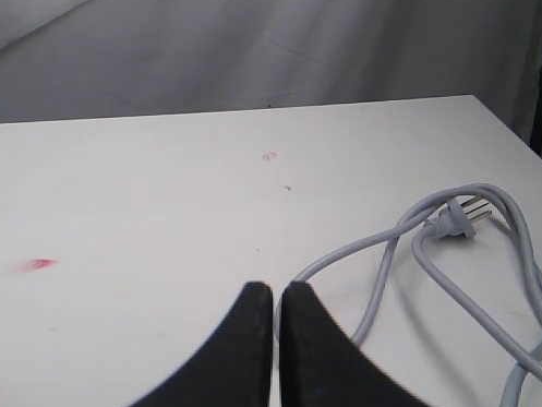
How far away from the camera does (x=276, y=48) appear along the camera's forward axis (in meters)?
0.93

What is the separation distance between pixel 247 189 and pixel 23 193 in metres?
0.22

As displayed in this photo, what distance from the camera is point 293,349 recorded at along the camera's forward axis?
0.295 feet

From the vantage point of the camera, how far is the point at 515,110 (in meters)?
1.06

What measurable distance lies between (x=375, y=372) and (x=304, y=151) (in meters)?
0.51

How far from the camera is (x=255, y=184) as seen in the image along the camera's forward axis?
52.7 cm

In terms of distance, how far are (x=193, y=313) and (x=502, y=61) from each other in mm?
851

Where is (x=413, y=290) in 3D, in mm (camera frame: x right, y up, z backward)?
(104, -63, -393)

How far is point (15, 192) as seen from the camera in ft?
1.73

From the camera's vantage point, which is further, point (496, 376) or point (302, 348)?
point (496, 376)

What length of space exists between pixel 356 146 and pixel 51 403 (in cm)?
38.8

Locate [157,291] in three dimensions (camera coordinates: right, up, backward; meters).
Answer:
(-0.084, -0.066, -0.401)

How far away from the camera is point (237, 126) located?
64.1 cm

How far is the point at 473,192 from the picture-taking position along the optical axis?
1.440ft

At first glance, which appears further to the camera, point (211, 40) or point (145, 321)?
point (211, 40)

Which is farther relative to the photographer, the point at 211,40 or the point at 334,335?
the point at 211,40

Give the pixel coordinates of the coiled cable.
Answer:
(488, 285)

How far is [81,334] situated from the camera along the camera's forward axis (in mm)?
368
